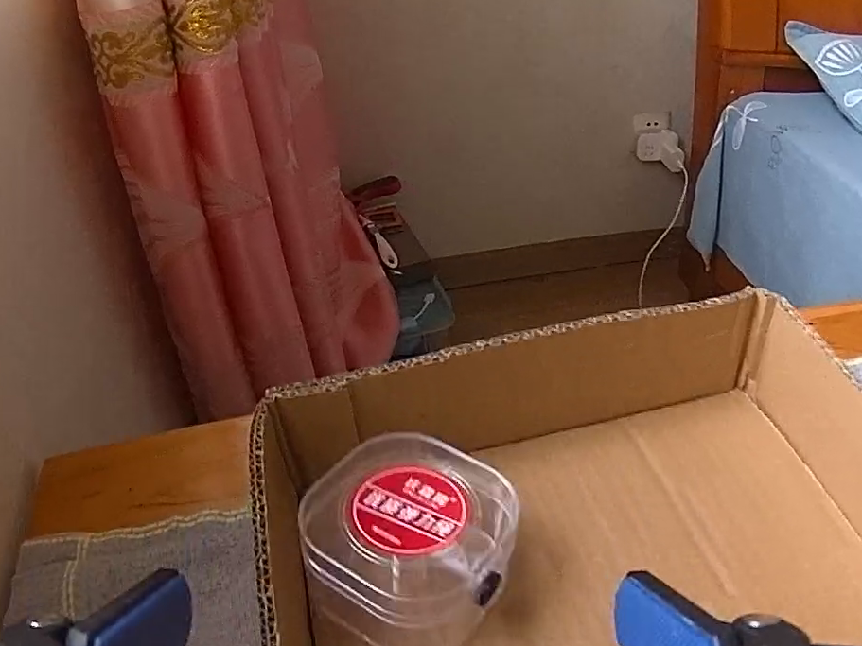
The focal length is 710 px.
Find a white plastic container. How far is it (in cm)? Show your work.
Position in the image: (409, 526)
Edges: (314, 484), (497, 596)
Apparent size = √((497 - 314)² + (596 - 484)²) = 215 px
True size ≈ 8.3 cm
Distance from the camera = focal length × true size / apparent size = 710 × 8.3 / 215 = 27.4 cm
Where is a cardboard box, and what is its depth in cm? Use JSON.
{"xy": [703, 445], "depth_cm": 33.0}
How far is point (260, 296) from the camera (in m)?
0.652
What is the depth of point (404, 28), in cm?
110.5
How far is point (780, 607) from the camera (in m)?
0.255
